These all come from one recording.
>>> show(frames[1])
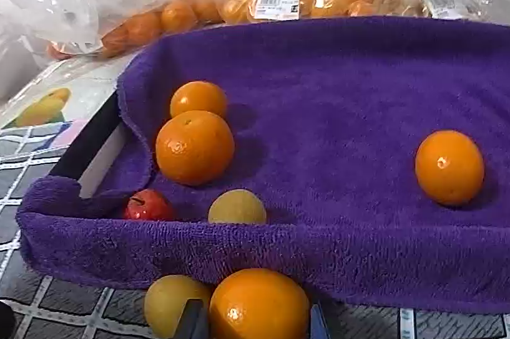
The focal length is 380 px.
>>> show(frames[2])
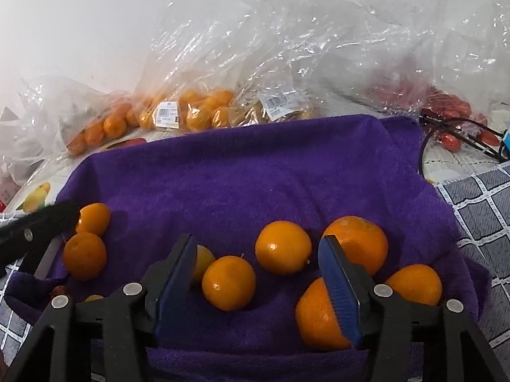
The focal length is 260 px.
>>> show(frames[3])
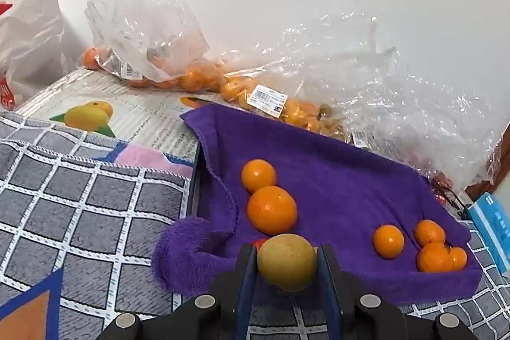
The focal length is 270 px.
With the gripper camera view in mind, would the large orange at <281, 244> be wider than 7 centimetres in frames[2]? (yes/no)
no
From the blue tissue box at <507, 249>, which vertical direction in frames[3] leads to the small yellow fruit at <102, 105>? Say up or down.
up
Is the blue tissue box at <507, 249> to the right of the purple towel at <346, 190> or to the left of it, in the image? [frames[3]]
right
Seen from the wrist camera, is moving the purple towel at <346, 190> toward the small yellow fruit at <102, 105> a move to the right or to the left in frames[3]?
left
